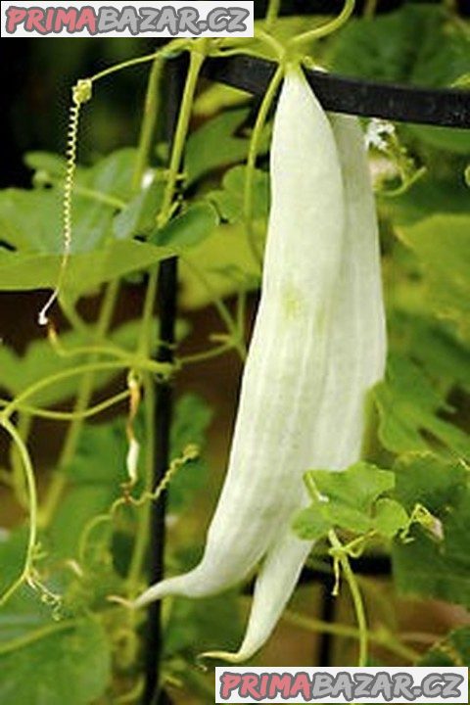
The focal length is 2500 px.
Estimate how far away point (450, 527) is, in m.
1.644
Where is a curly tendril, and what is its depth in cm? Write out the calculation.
Position in the image: (71, 147)
Opposite edges: (44, 325), (85, 78)
Apparent size = √((85 − 44)² + (325 − 78)²) = 250 px
Physical size ≈ 16.0 cm
Depth = focal length × physical size ÷ apparent size = 2500 × 16.0 ÷ 250 = 160.0 cm
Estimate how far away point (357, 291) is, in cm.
159.3
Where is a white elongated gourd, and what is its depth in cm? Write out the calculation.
Position in the image: (299, 362)
Opposite edges: (235, 661), (343, 117)
Apparent size = √((343 − 235)² + (661 − 117)²) = 555 px
Physical size ≈ 35.1 cm
Depth = focal length × physical size ÷ apparent size = 2500 × 35.1 ÷ 555 = 158.1 cm
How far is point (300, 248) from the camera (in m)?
1.545
